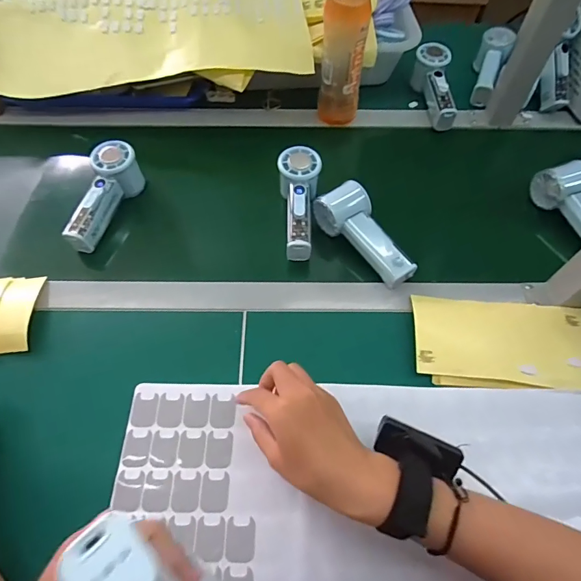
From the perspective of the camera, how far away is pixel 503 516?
0.977ft

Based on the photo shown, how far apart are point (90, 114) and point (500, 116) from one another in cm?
67.1

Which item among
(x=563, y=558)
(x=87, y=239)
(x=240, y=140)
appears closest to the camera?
(x=563, y=558)

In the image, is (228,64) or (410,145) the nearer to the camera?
(228,64)

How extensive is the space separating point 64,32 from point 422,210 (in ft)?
2.15

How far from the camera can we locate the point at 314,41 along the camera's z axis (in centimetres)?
60.3

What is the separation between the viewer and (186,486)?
37.1cm

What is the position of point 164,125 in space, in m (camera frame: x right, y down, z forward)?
(-0.219, -0.287, 0.690)

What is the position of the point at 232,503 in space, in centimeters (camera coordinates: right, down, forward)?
(-5.3, 19.5, 36.3)

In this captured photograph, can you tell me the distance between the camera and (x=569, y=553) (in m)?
0.28

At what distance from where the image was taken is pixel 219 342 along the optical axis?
562 mm

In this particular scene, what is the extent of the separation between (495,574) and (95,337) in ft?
1.55

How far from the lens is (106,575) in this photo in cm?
15.4

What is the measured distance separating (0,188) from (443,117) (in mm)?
706

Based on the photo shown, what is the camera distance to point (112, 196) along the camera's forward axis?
1.748 ft

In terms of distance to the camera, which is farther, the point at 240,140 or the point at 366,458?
the point at 240,140

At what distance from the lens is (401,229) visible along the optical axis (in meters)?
0.78

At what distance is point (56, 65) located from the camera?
1.982ft

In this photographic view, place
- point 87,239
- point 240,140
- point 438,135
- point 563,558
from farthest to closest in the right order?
1. point 240,140
2. point 438,135
3. point 87,239
4. point 563,558

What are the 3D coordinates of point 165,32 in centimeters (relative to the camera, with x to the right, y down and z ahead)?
(-18.8, -38.7, 59.5)

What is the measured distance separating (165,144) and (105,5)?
0.689ft

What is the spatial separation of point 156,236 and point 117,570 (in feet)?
2.25
